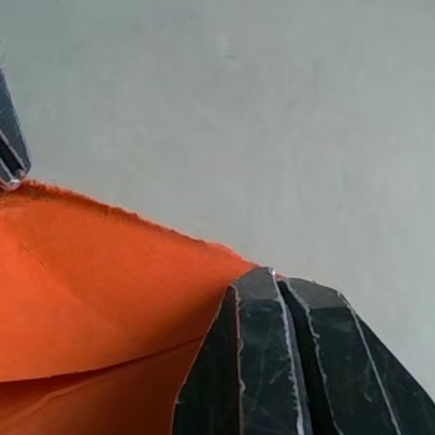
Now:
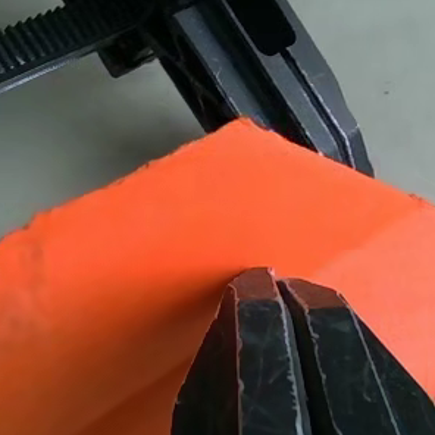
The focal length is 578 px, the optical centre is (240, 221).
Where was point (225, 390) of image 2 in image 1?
on the gripper
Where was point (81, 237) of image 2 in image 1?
out of view
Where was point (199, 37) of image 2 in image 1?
out of view
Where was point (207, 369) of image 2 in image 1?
on the gripper
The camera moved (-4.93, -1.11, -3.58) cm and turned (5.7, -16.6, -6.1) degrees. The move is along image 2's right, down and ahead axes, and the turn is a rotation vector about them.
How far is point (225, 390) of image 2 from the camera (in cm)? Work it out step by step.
Match in image 1: it moves with the camera, so can't triangulate
Depth by eye ≈ 6.6 cm
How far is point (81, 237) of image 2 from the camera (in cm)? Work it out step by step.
Match in image 1: out of view, so can't triangulate
Depth by eye ≈ 10.7 cm
